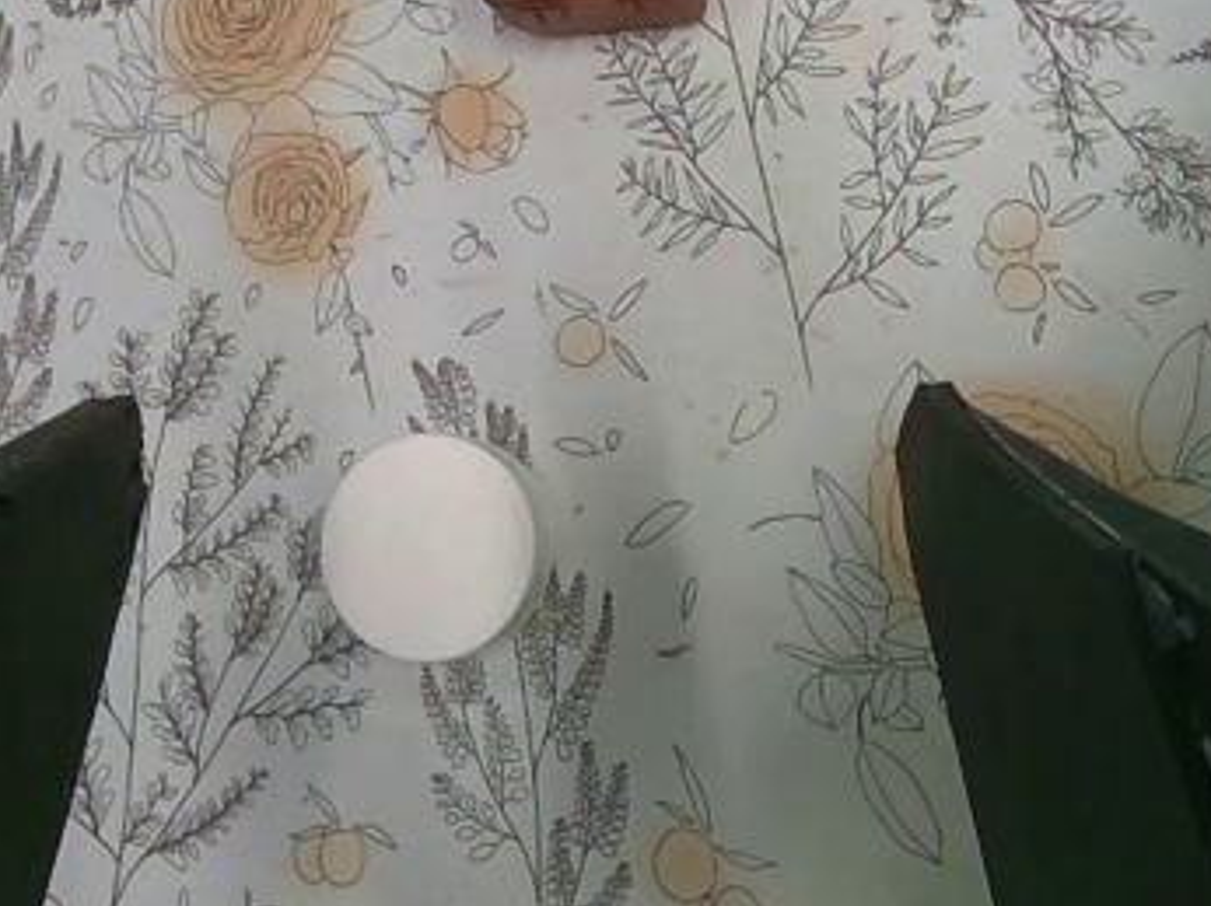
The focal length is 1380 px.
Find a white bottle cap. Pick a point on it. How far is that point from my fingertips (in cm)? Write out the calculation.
Where the fingertips would meet: pixel (520, 434), depth ≈ 14.9 cm
White bottle cap: pixel (432, 547), depth ≈ 23.4 cm
Ahead = object depth − fingertip depth = 23.4 − 14.9 = 8.5 cm
Right of the fingertips ≈ -1.6 cm
Down from the fingertips ≈ 3.0 cm
Straight-line distance = √(ahead² + right² + down²) = √(8.5² + (-1.6)² + 3.0²) = 9.2 cm
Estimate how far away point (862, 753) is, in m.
0.222
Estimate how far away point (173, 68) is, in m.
0.279
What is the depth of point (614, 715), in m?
0.232
